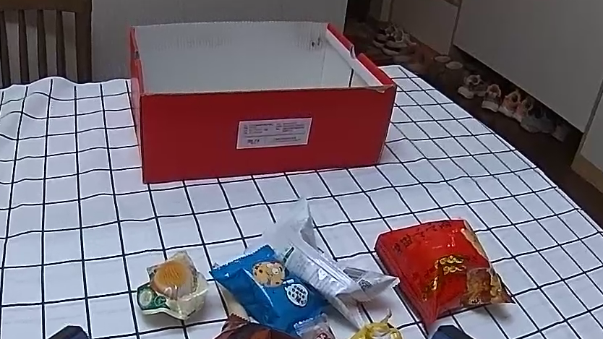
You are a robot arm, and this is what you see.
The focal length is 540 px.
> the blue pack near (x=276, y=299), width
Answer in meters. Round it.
about 0.05 m
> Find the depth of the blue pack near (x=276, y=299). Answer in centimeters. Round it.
about 41 cm
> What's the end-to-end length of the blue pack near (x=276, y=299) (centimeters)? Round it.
about 7 cm
